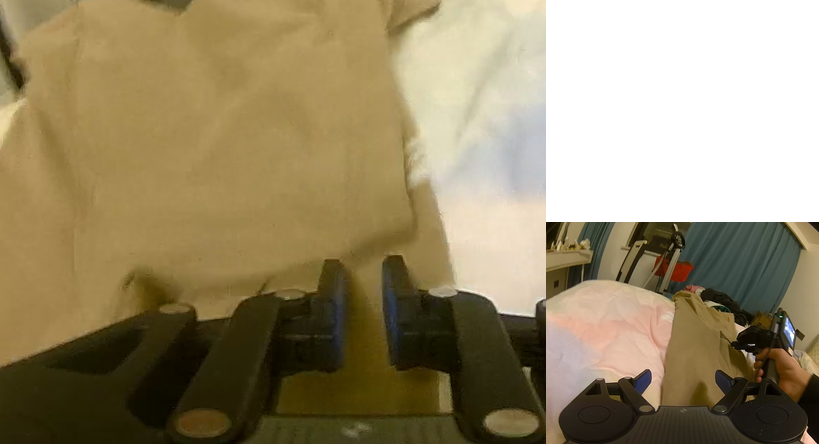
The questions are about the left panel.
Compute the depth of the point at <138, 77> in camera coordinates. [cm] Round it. 24 centimeters
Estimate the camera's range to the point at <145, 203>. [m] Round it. 0.18 meters
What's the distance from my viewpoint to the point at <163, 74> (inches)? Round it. 10 inches
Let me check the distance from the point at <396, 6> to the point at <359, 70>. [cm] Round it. 7 centimeters
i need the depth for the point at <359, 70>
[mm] 205 millimeters
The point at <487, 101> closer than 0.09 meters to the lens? no
